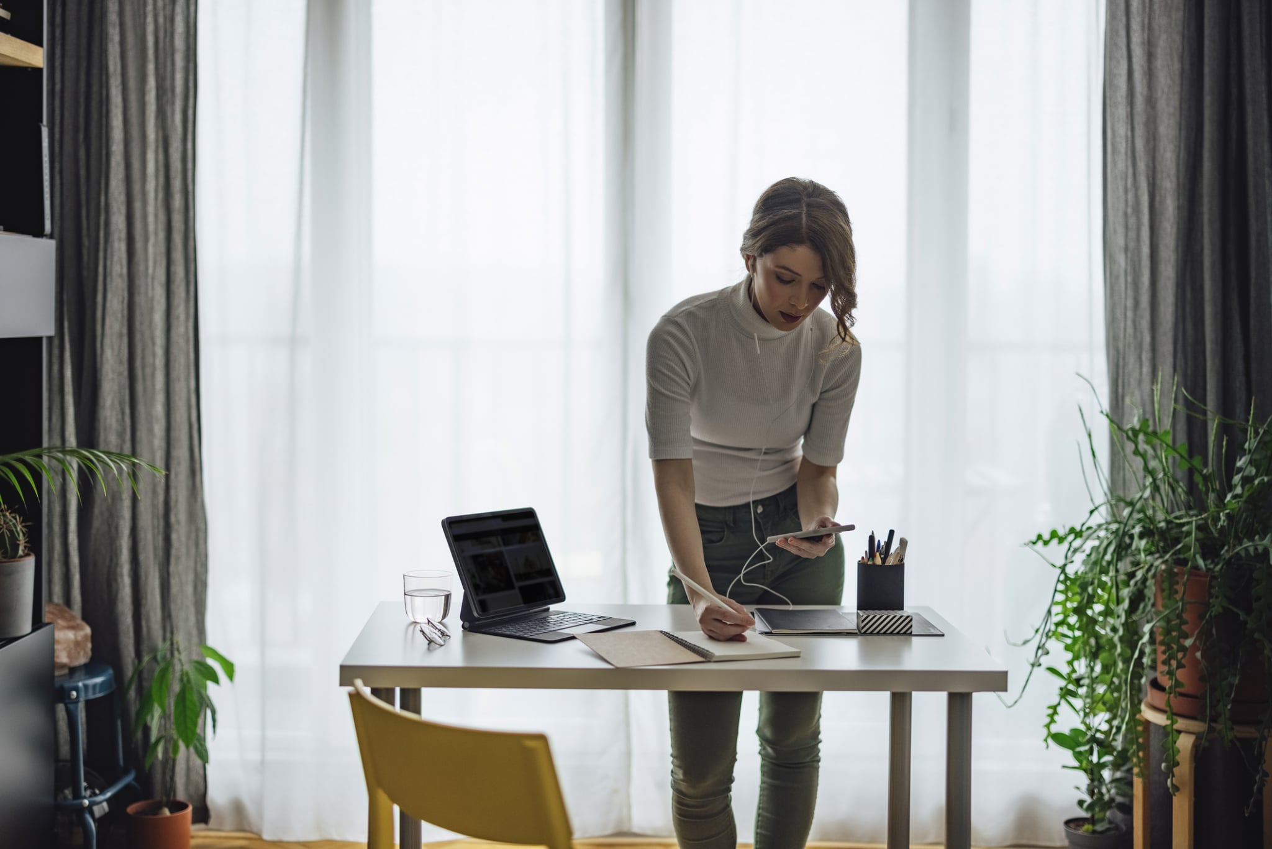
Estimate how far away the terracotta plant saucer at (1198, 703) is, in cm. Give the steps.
Endpoints: (1146, 692), (1265, 715)
Real span ≈ 26.6 cm
Span in the image = √((1265 − 1146)² + (715 − 692)²) = 121 px
Focal length ≈ 1090 px
Distance = focal length × real span ÷ span in the image = 1090 × 26.6 ÷ 121 = 239.6 cm
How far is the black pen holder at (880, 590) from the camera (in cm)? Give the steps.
Endpoints: (856, 587), (904, 587)
Real span ≈ 8.6 cm
Span in the image = 904 − 856 = 48 px
Distance = focal length × real span ÷ span in the image = 1090 × 8.6 ÷ 48 = 195.3 cm
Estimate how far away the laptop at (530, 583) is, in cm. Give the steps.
Endpoints: (462, 621), (634, 621)
Real span ≈ 30.9 cm
Span in the image = 634 − 462 = 172 px
Distance = focal length × real span ÷ span in the image = 1090 × 30.9 ÷ 172 = 195.8 cm
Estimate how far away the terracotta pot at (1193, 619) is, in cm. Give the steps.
Endpoints: (1182, 567), (1177, 692)
Real span ≈ 27.1 cm
Span in the image = √((1182 − 1177)² + (692 − 567)²) = 125 px
Distance = focal length × real span ÷ span in the image = 1090 × 27.1 ÷ 125 = 236.3 cm
